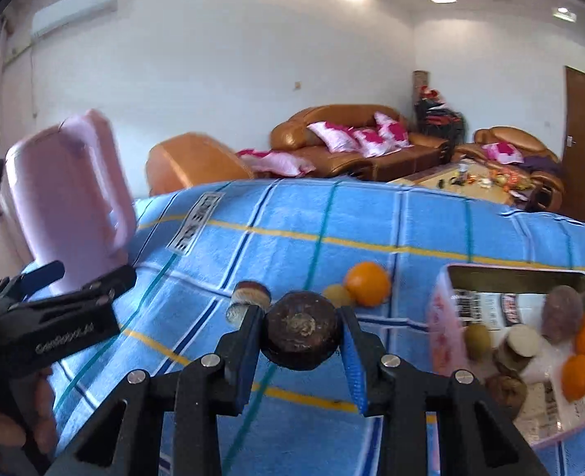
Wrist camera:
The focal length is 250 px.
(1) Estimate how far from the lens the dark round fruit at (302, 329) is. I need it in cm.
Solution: Approx. 10.1 cm.
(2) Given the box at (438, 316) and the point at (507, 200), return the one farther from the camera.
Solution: The point at (507, 200).
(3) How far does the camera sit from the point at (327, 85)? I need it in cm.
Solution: Approx. 246.7 cm.
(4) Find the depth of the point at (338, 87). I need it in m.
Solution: Approx. 2.558 m.
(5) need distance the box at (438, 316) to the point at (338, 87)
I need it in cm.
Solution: Approx. 305.1 cm.
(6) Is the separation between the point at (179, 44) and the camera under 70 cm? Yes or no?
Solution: No.
